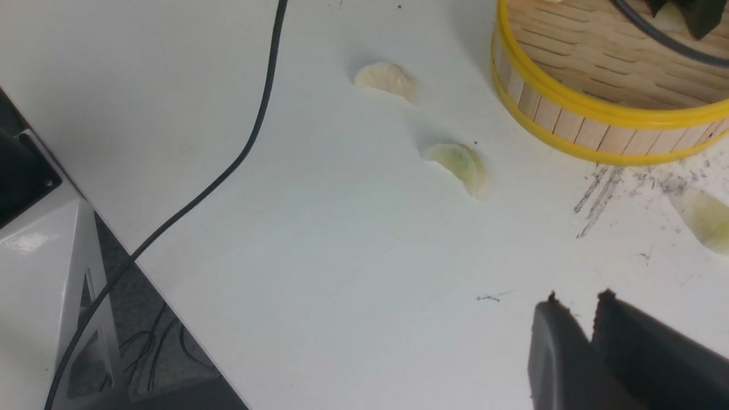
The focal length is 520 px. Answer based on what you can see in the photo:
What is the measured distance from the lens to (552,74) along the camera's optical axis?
1.446 feet

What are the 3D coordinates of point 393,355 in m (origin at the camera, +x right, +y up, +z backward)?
(0.014, -0.106, -0.389)

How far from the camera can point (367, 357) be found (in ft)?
1.28

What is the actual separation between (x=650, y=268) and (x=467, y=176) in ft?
0.51

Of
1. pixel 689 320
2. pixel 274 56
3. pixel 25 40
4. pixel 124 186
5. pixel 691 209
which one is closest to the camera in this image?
pixel 689 320

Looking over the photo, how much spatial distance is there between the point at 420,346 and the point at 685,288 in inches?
7.86

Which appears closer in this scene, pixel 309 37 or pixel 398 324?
pixel 398 324

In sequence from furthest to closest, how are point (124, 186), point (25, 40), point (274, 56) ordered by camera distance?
point (25, 40) → point (274, 56) → point (124, 186)

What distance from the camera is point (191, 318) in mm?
423

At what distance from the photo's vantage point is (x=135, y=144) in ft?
1.66

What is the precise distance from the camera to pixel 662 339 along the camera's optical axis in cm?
9.1

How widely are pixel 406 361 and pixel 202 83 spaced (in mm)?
346

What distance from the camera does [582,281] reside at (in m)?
0.39

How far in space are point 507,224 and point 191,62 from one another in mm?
366

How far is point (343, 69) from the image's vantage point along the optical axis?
514 mm

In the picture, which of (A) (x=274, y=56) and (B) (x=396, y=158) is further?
(A) (x=274, y=56)

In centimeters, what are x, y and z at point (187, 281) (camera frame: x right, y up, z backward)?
(-15.8, -5.6, -43.7)

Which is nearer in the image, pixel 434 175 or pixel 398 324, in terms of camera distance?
pixel 398 324

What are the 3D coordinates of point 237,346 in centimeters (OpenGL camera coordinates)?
(-10.9, -10.4, -40.8)

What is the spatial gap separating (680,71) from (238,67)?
0.41m

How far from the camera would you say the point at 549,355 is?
9.0 cm

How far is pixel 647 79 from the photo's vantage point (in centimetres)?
42.8

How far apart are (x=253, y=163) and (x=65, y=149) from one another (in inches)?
7.84
